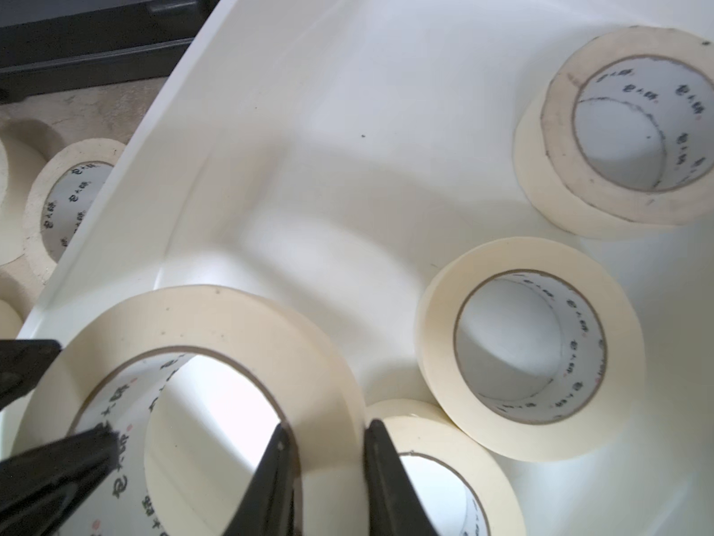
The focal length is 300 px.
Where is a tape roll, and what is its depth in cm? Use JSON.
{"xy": [635, 138], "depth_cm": 20.9}
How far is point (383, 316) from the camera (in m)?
0.218
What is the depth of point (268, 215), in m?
0.240
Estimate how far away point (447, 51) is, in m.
0.236
